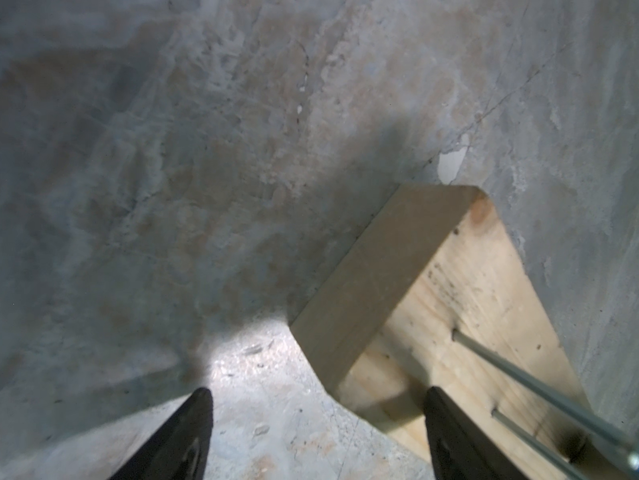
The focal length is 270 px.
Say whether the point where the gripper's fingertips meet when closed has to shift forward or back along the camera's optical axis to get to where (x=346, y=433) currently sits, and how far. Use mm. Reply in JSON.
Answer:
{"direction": "forward", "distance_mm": 43}

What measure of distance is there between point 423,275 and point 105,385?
11.0cm

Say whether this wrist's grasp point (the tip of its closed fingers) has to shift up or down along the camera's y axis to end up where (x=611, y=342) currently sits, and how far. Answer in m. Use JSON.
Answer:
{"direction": "down", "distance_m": 0.040}

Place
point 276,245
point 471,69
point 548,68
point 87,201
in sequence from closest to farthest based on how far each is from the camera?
point 87,201 < point 276,245 < point 471,69 < point 548,68

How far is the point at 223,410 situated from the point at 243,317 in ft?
0.12

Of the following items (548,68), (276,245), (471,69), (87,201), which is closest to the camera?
(87,201)

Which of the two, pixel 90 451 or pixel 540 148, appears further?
pixel 540 148

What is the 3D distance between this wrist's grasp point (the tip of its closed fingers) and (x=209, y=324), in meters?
0.05

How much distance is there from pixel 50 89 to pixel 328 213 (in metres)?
0.09

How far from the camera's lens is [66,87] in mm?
72

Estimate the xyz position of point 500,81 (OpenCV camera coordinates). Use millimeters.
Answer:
(90, -73, 135)

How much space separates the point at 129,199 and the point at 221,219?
0.03 meters

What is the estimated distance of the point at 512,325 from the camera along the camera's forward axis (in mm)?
109

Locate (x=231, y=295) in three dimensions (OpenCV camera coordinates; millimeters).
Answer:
(-33, 20, 100)

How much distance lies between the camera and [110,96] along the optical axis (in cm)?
7.6

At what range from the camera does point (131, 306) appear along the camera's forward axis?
8.7cm

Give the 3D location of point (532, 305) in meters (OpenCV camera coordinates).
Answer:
(0.088, 0.025, 0.111)

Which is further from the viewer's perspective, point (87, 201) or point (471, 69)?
point (471, 69)

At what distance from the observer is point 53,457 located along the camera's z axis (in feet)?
0.28

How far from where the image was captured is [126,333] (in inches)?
3.46

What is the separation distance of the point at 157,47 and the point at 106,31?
12mm

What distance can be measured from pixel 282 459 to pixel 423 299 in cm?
10.0

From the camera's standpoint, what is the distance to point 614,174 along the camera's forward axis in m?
0.20

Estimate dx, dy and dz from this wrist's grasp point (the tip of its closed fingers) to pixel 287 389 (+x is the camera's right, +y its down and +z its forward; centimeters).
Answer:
(-1.3, 0.9, 2.3)

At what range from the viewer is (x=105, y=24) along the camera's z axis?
0.07 m

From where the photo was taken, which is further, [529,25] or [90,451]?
[529,25]

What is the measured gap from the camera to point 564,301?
0.673ft
